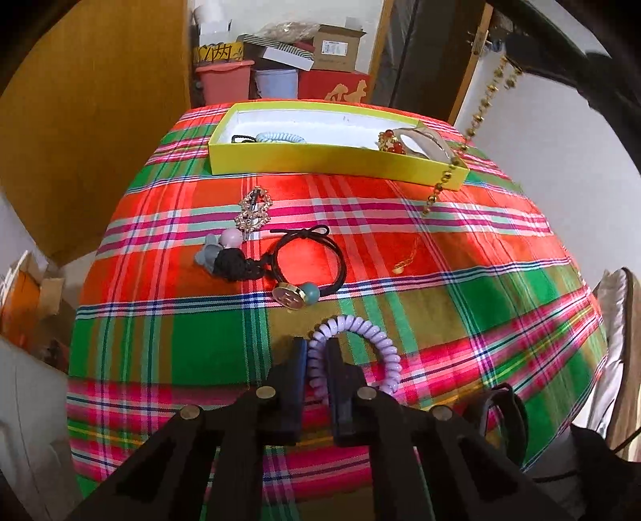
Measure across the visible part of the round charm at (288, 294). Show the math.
Actual size ~ 1.9 cm
Endpoints: (273, 288), (305, 302)
Size in the image = sqrt((305 - 273)**2 + (302 - 288)**2) = 35 px
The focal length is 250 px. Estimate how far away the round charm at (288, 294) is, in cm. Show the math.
Depth = focal length * actual size / size in the image = 250 * 1.9 / 35 = 13.6 cm
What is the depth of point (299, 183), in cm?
20.9
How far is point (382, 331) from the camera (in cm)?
13.7
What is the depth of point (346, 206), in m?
0.199
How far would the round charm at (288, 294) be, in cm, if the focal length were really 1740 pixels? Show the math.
Depth = focal length * actual size / size in the image = 1740 * 1.9 / 35 = 94.5 cm
